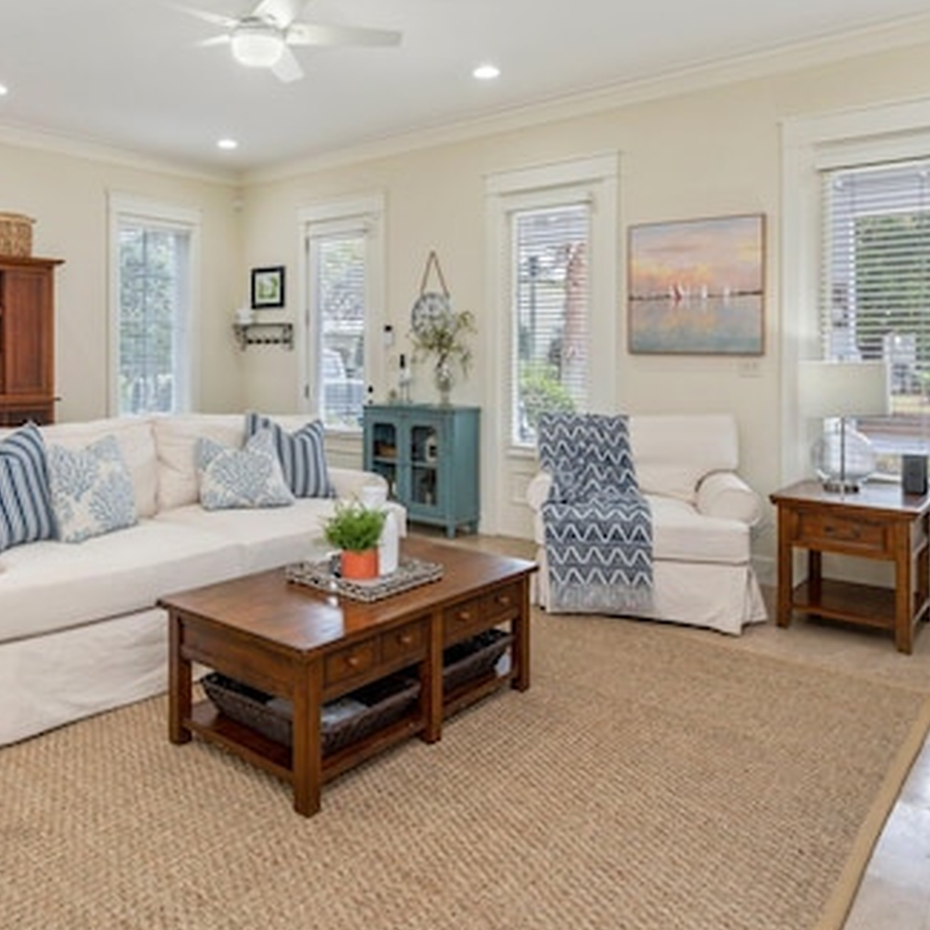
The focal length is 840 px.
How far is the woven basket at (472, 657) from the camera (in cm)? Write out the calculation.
Endpoints: (443, 671), (510, 648)
Real size: about 25.6 cm
Size in pixels = sqrt((510 - 443)^2 + (671 - 648)^2) = 71 px
Depth = focal length * real size / size in pixels = 840 * 25.6 / 71 = 302.9 cm
